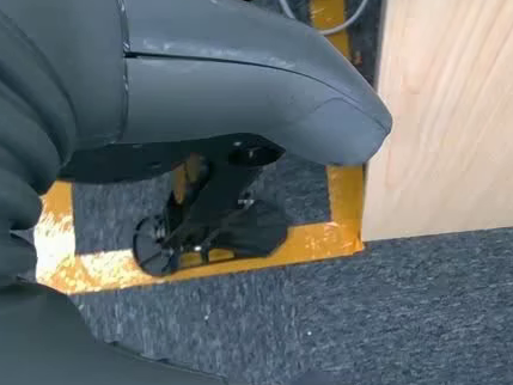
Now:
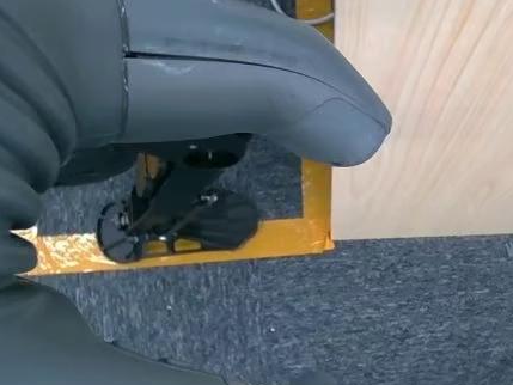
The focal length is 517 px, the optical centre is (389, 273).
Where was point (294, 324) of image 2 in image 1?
[330, 327]
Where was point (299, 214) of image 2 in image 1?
[328, 218]
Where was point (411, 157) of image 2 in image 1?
[447, 142]
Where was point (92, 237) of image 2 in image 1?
[128, 253]
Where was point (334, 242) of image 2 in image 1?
[364, 243]
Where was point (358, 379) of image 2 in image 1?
[396, 377]
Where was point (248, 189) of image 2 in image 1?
[276, 197]
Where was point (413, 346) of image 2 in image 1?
[448, 341]
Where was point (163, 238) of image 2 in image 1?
[198, 249]
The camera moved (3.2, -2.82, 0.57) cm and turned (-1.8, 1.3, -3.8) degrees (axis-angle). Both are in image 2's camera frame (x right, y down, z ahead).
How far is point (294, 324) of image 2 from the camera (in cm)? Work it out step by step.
Same point in image 1: (330, 327)
Lens distortion: small
Without the rotation = (330, 327) rotated by (1.8, -1.3, 3.8) degrees = (315, 306)
Parallax in x = 315 - 294 = 21 px
Pixels from centre = 315 - 389 = -74 px
Depth = (focal length * move right - pixels from centre * move ahead) / parallax = (517 * 3.2 - (-74) * 0.57) / 21 = (1654.4 - (-42.18)) / 21 = 1696.58 / 21 = 80.8 cm
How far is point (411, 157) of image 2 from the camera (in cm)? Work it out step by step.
Same point in image 1: (447, 142)
Lens distortion: small
Without the rotation = (447, 142) rotated by (1.8, -1.3, 3.8) degrees = (445, 129)
Parallax in x = 445 - 411 = 34 px
Pixels from centre = 445 - 389 = 56 px
Depth = (focal length * move right - pixels from centre * move ahead) / parallax = (517 * 3.2 - 56 * 0.57) / 34 = (1654.4 - 31.92) / 34 = 1622.48 / 34 = 47.7 cm
